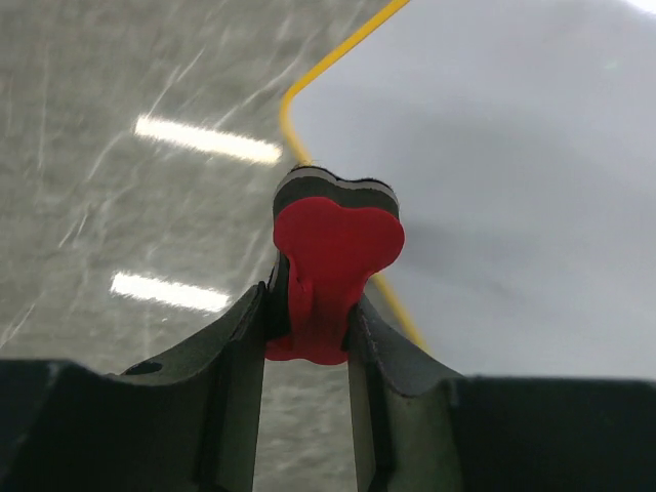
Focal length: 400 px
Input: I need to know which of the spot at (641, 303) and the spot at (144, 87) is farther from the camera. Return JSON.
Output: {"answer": "spot at (641, 303)"}
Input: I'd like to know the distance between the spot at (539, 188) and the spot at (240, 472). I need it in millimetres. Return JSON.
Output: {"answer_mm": 335}
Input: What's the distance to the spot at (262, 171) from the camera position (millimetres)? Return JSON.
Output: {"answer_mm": 314}
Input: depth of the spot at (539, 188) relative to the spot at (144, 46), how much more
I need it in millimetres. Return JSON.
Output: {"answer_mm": 49}
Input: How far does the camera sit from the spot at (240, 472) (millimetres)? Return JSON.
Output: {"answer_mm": 96}
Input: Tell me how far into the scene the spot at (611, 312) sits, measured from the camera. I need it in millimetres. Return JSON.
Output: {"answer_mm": 366}
